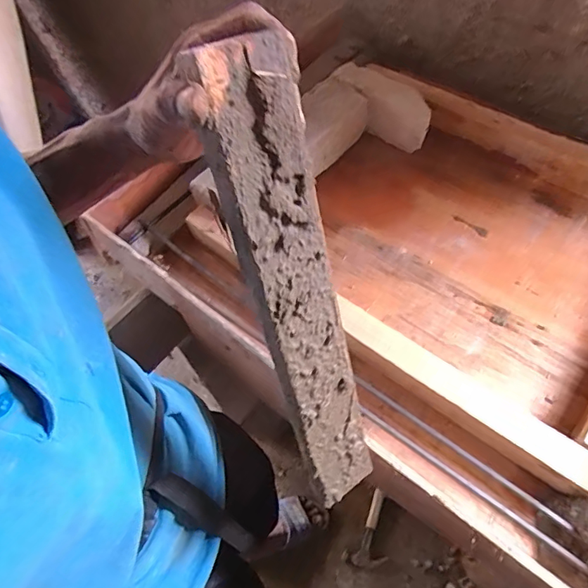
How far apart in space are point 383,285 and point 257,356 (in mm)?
202

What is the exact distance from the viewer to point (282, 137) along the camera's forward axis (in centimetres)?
27.8

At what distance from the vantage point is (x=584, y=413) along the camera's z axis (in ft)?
1.701

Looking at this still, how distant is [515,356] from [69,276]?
1.601 ft

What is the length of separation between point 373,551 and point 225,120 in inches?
50.55

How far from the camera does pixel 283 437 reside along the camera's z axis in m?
1.375

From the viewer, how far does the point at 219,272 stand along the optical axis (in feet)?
2.171

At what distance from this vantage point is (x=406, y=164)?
2.472 ft

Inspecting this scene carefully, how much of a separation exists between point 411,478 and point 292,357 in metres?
0.194

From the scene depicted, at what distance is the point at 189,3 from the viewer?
1.156m

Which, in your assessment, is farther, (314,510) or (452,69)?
(314,510)

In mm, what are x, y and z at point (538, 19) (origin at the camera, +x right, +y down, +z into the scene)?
(356, -400, 689)

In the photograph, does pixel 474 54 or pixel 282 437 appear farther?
pixel 282 437

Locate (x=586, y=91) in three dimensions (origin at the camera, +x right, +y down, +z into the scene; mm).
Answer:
(442, -306, 716)

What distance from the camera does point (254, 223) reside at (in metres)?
0.291

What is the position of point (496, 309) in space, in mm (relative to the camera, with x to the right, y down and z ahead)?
(254, 20, 596)

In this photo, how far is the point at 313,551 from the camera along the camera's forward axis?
1277 mm

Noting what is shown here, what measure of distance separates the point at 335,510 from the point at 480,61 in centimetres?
109.6

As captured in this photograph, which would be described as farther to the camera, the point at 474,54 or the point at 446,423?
the point at 474,54

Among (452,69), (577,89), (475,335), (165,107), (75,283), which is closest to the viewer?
(165,107)

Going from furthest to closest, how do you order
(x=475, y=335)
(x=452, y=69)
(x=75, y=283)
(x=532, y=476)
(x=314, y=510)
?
(x=314, y=510)
(x=452, y=69)
(x=475, y=335)
(x=532, y=476)
(x=75, y=283)

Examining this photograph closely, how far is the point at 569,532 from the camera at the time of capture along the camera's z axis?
446 millimetres

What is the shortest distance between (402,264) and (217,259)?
0.844ft
